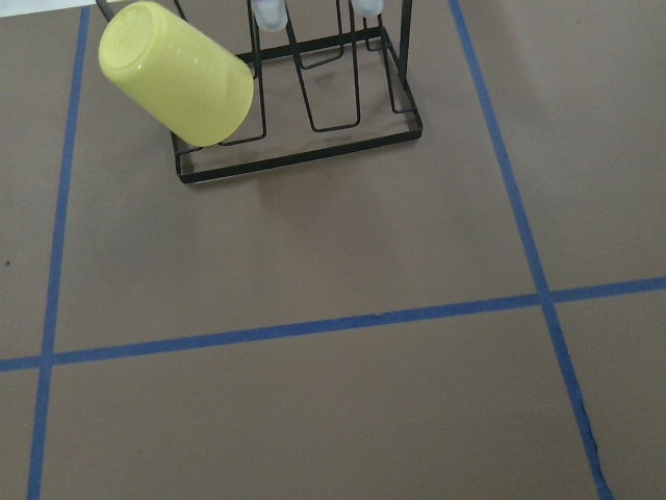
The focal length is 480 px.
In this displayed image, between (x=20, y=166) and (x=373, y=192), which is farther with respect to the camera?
(x=20, y=166)

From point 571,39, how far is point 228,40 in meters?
0.34

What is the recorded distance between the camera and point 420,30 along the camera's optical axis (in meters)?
0.47

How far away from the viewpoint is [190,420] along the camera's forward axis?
1.204ft

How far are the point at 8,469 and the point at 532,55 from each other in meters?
0.57

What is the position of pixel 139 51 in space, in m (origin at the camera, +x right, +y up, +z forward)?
(-0.118, 0.122, 0.295)

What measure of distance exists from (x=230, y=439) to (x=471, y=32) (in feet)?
1.40

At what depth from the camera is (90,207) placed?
1.418 ft

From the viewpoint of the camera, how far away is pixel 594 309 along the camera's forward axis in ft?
1.23

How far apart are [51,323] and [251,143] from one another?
0.23m

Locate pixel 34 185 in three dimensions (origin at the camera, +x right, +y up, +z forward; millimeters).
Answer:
(-274, 61, 443)

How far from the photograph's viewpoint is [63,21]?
509 mm

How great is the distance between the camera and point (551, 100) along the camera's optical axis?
44.0 cm

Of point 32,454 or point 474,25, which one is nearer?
point 32,454

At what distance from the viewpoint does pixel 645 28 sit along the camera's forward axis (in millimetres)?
460

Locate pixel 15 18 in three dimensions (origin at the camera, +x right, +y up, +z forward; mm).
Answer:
(-341, 251, 514)

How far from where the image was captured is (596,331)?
1.216ft

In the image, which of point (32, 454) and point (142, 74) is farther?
point (32, 454)

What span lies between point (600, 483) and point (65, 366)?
411 millimetres

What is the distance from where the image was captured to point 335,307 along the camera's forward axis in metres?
0.39

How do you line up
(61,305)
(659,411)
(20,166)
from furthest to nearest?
(20,166), (61,305), (659,411)

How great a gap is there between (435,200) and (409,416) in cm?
17.8

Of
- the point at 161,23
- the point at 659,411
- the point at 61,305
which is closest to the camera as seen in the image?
the point at 161,23
